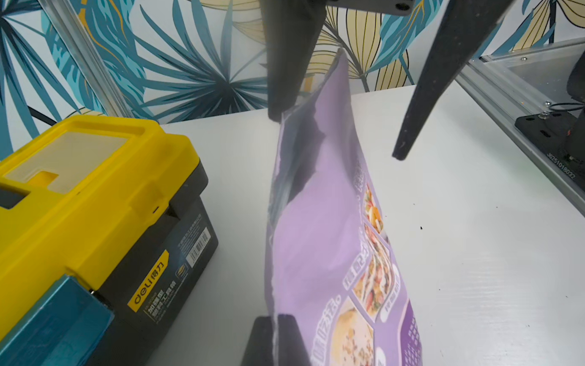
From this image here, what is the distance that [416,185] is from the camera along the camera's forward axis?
40.4 cm

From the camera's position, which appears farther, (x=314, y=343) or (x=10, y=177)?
(x=10, y=177)

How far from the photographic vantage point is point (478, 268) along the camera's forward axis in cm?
31.4

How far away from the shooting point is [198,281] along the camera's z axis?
13.65 inches

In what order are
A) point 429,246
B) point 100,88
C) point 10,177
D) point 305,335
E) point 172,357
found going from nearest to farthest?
point 305,335 → point 10,177 → point 172,357 → point 429,246 → point 100,88

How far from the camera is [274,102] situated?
14.6 centimetres

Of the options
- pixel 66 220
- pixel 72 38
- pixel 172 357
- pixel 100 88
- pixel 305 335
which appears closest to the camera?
pixel 305 335

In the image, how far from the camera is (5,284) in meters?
0.159

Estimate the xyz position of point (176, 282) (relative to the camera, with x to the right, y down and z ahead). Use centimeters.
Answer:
(-12.5, 9.9, 30.4)

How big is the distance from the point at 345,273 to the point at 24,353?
0.194 m

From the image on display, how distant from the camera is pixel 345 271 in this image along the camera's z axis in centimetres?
13.5

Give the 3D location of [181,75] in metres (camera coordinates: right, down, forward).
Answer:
(-0.250, -0.224, 0.606)

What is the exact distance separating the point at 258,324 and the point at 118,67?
0.681 m

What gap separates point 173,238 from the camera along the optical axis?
28.7 cm

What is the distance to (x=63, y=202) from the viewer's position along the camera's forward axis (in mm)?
198

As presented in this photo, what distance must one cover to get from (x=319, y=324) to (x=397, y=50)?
1.987ft

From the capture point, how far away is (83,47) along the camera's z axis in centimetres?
53.2

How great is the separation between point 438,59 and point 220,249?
33.0 cm

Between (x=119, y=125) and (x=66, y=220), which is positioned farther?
(x=119, y=125)

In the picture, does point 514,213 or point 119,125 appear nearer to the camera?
point 119,125

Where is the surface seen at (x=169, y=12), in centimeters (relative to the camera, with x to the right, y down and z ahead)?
(-24.2, -31.1, 52.1)

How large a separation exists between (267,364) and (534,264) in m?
0.346

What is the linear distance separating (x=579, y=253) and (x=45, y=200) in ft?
1.612
